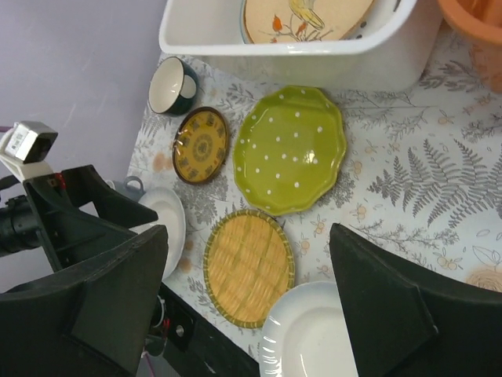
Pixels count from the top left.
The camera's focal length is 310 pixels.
Question: I need to line up with the green plate @ (290,149). How far sideways? No need to be exact. Say it as you would aloud.
Answer: right by fifty-nine millimetres

Question: What is the lateral distance, with direction, from the gripper tips to the woven bamboo plate @ (248,255)? No need to be exact. Say it as you would aloud.
Answer: left by four millimetres

Question: Align with the beige bird-and-branch plate @ (271,21): left or right?
Answer: right

Question: How far is it from the fingertips to the orange tub @ (487,37)? No need to be exact. Say it as you would aloud.
Answer: two hundred one millimetres

Question: 98 millimetres forward along the gripper axis — would that still leave it short of the woven bamboo plate @ (248,255)?
Answer: yes

